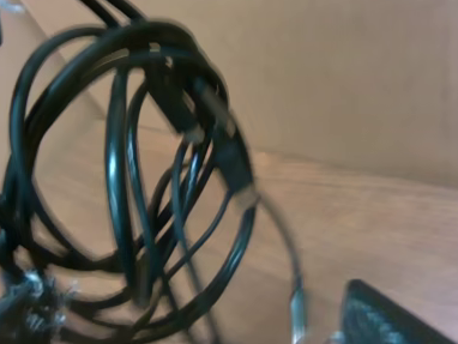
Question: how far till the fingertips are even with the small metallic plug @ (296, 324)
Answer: Something like 20.8 cm.

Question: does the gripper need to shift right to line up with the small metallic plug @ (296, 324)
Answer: Yes.

